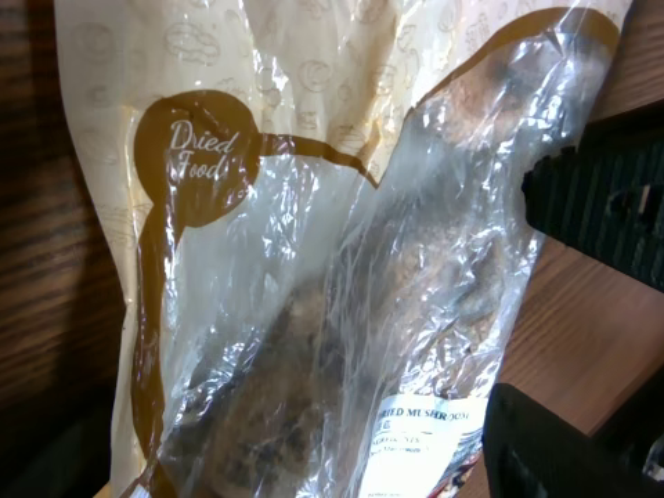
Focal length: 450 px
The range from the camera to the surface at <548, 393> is 24.8 centimetres.
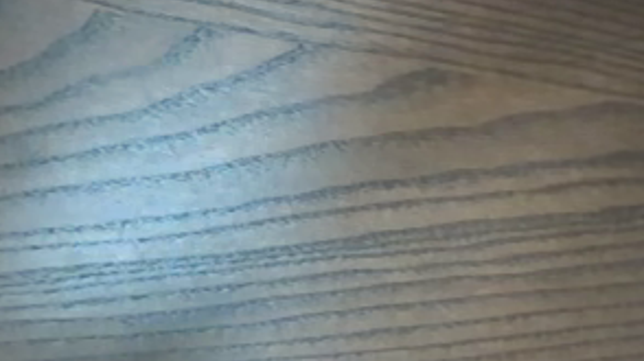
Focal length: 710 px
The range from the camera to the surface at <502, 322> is 26.0 centimetres.
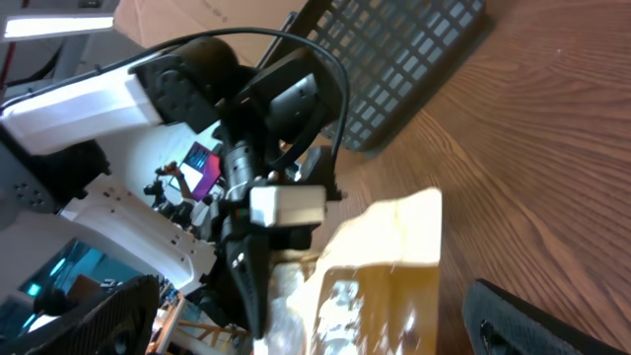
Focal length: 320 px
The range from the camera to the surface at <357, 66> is 54.0 centimetres.
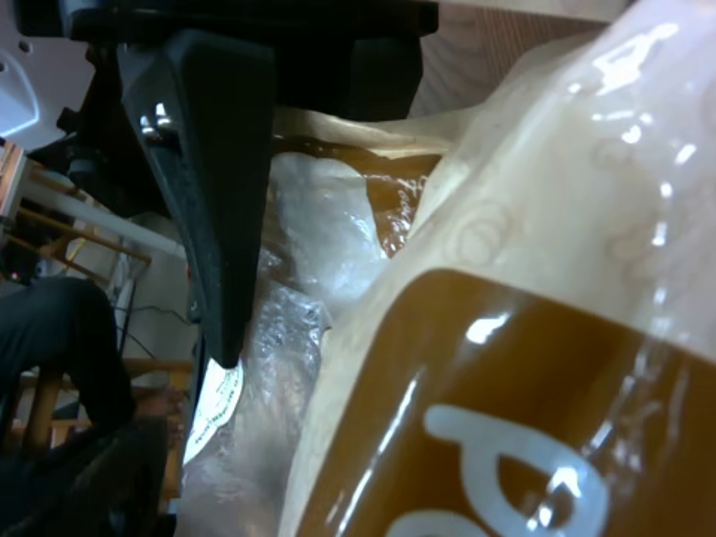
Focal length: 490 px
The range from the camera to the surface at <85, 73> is 30.0 centimetres.
